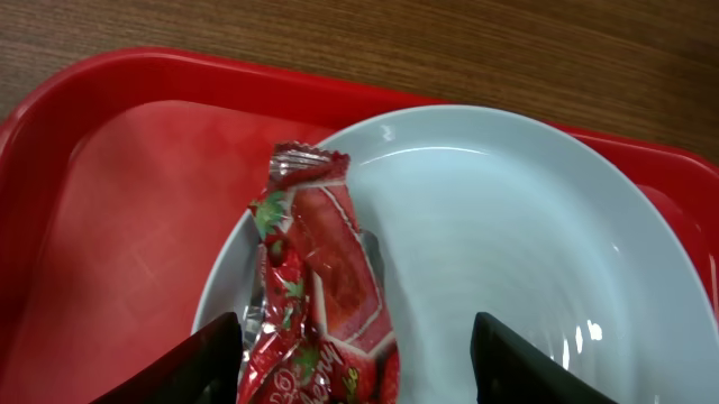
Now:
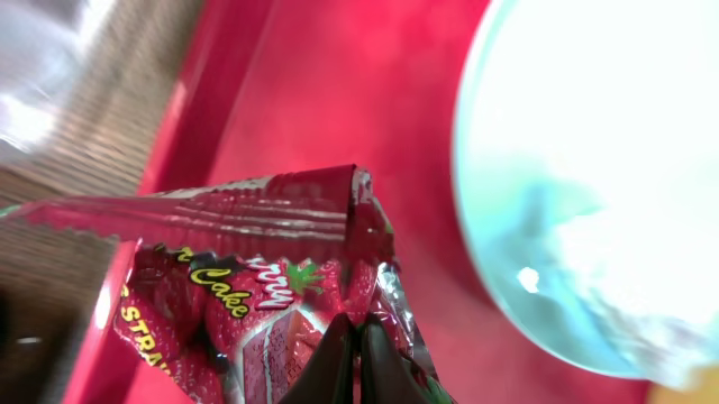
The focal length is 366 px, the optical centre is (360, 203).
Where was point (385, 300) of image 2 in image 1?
moved
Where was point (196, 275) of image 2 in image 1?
out of view
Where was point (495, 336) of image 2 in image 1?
out of view
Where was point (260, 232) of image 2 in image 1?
moved
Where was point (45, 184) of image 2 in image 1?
out of view
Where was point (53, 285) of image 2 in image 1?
out of view
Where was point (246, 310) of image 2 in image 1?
out of view
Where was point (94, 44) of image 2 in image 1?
out of view
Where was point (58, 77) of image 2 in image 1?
out of view
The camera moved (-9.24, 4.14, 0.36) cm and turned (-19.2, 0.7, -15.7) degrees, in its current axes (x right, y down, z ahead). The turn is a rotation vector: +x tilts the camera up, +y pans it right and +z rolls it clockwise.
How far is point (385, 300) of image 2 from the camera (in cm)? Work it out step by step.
In image 1: it moved, so can't triangulate
Depth by eye ≈ 9.3 cm
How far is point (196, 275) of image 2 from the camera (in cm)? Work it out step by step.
In image 1: out of view, so can't triangulate
Depth by eye ≈ 10.4 cm
